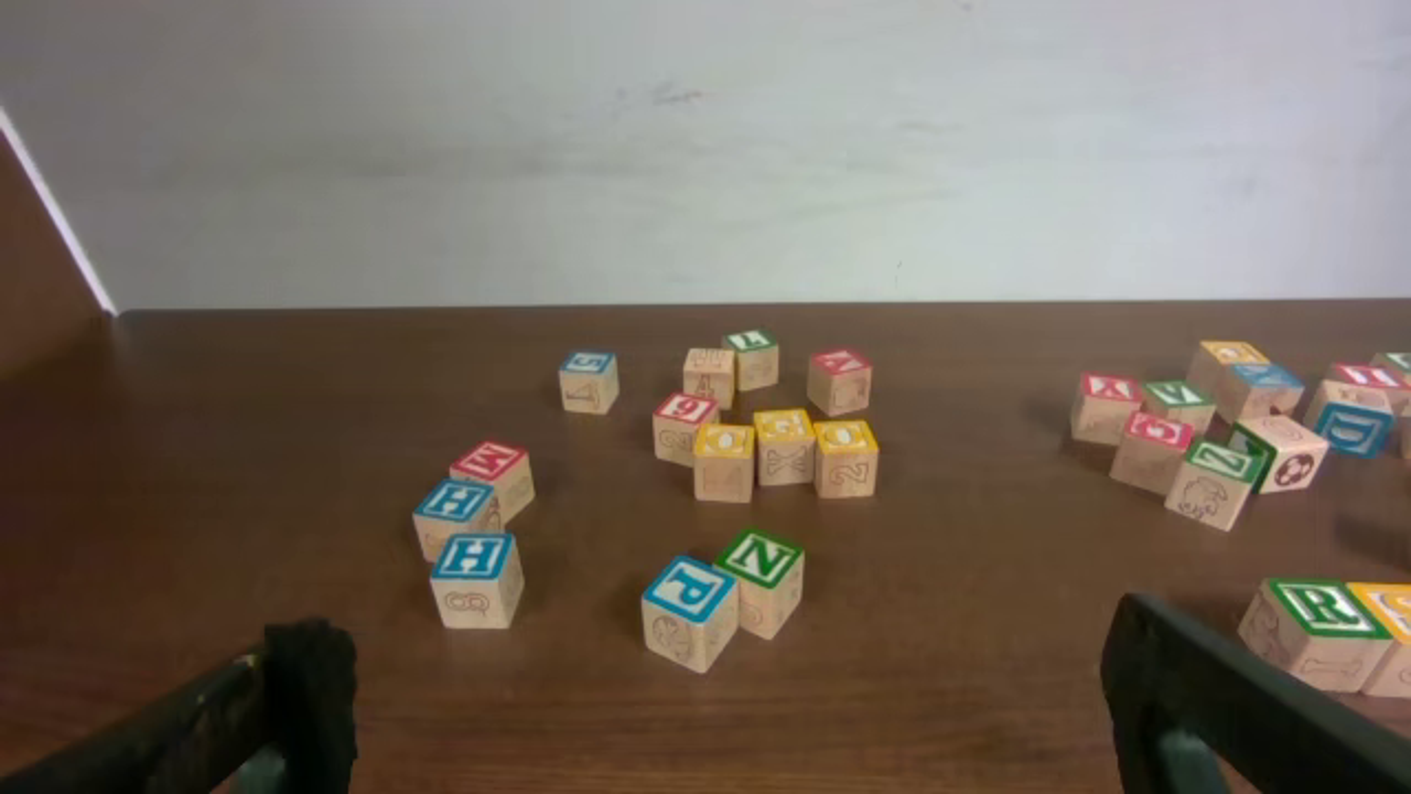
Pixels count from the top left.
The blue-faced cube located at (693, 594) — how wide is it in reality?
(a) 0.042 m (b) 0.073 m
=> (a) 0.042 m
